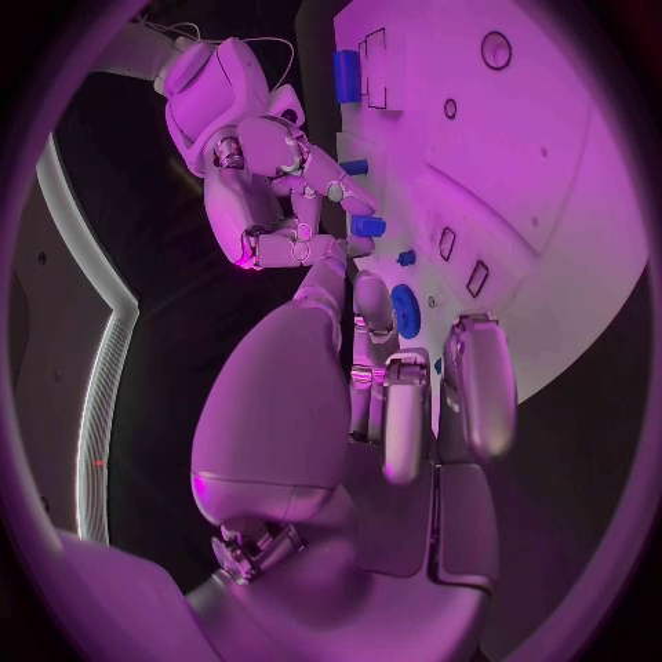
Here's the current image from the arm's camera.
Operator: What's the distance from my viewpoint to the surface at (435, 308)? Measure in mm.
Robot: approximately 191 millimeters
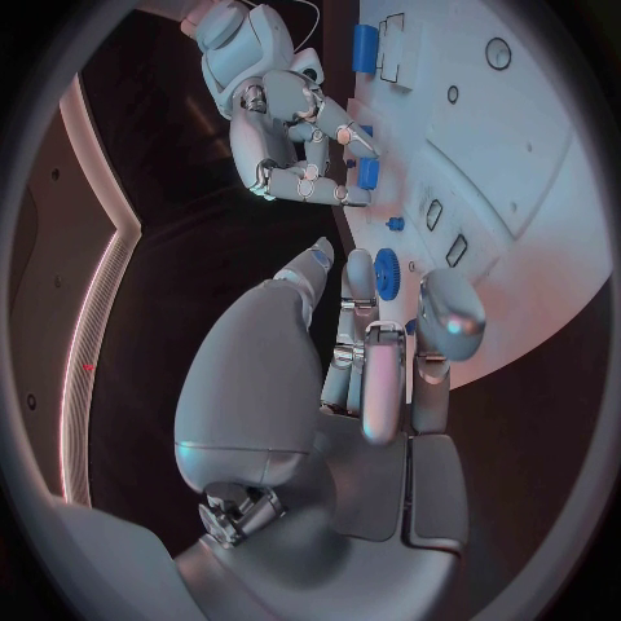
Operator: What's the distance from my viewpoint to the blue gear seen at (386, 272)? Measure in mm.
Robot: approximately 231 millimeters
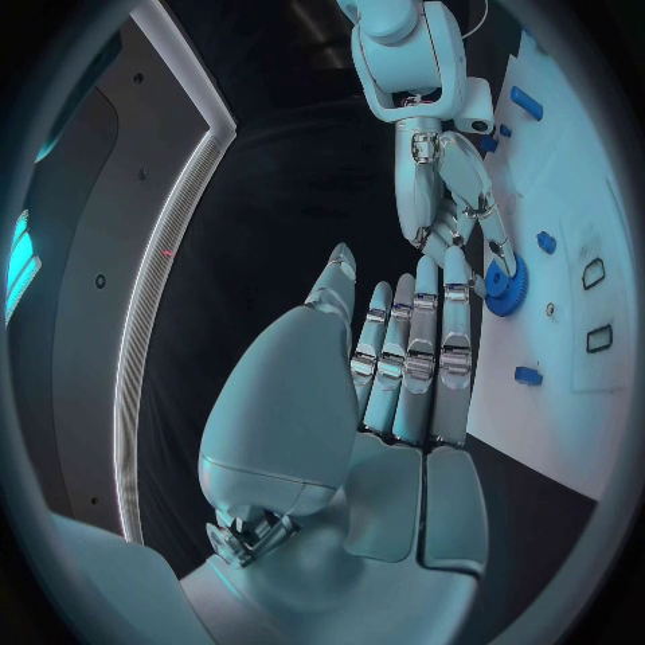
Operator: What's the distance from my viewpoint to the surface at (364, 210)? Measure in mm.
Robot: approximately 652 millimeters
